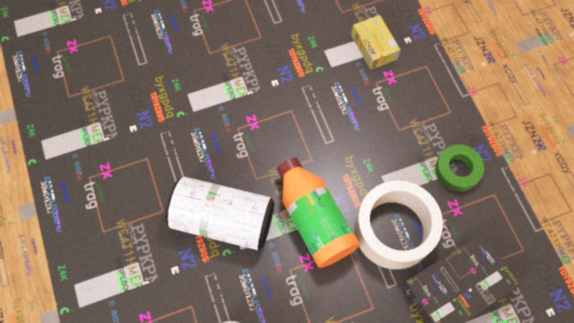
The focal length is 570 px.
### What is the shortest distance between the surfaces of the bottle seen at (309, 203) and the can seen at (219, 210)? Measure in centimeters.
1

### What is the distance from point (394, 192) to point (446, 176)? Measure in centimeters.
8

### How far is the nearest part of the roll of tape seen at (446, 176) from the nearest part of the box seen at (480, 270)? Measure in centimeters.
6

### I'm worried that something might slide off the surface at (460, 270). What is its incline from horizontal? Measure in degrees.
0

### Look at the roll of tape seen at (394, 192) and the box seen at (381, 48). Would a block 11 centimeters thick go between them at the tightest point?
Yes

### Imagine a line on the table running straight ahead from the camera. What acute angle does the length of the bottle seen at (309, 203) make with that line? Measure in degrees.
28

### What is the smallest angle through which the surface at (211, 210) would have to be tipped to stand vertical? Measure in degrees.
76

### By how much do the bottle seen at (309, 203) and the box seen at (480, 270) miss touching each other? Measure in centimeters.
7

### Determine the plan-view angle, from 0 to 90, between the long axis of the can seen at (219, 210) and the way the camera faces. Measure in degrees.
76

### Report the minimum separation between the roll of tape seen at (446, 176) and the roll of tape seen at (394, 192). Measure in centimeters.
4

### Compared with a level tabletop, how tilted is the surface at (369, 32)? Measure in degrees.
0

